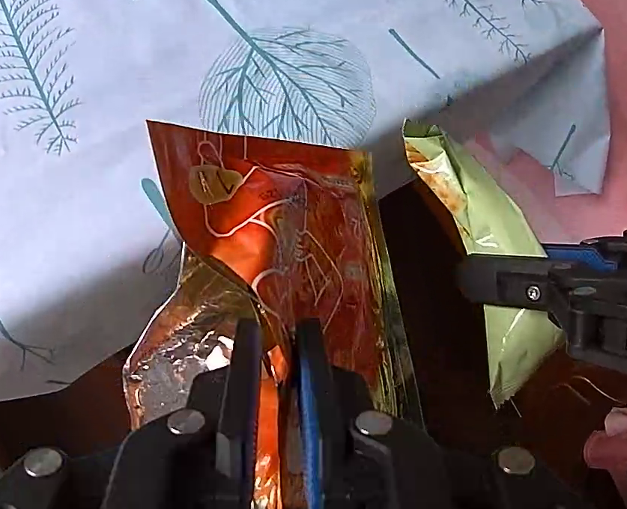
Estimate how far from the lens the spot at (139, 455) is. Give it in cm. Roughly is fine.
Along the camera's viewing axis, the spot at (139, 455) is 7 centimetres out.
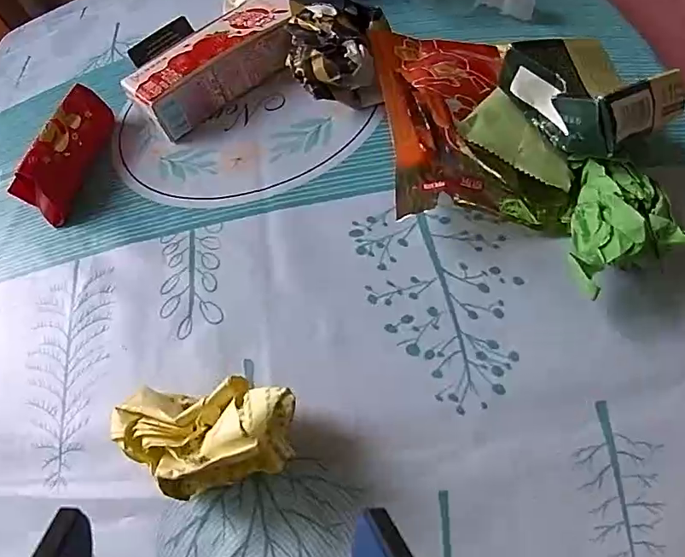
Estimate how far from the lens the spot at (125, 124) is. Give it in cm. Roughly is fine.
Along the camera's viewing axis, the spot at (125, 124) is 36 centimetres out.
